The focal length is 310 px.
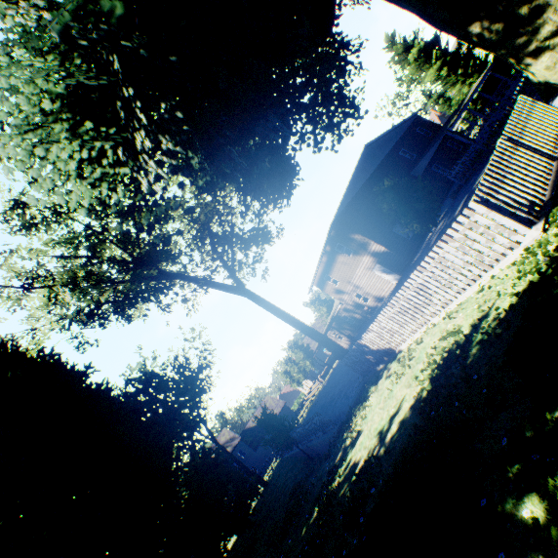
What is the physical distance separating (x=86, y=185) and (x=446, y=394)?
44.9 feet

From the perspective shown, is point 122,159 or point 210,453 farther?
point 210,453

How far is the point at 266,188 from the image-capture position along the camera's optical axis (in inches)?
671

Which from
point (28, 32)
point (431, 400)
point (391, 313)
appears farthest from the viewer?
point (28, 32)

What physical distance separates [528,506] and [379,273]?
2543 cm

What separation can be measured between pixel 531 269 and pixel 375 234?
2099 centimetres

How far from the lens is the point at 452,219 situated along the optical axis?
1681 centimetres

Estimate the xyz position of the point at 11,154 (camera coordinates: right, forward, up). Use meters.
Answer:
(-7.61, 9.35, 3.52)

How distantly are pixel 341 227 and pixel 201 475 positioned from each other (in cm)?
2087

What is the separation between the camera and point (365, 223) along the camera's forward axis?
2589cm

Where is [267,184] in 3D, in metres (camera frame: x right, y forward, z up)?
(-0.55, 17.15, 5.05)

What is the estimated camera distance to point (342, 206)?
1054 inches

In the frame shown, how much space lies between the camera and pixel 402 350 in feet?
33.7

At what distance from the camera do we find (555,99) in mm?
10341

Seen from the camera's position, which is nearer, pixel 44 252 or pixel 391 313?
pixel 391 313

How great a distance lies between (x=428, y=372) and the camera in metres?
6.76

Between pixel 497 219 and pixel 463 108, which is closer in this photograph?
pixel 497 219

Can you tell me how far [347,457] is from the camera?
354 inches

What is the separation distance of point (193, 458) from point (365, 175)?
28.6m

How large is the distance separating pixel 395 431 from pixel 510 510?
4045mm

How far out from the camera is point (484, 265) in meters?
6.55

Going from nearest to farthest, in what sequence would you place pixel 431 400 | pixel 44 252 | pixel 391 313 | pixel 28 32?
pixel 431 400 < pixel 391 313 < pixel 28 32 < pixel 44 252

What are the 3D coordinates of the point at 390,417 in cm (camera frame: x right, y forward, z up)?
(276, 742, -340)
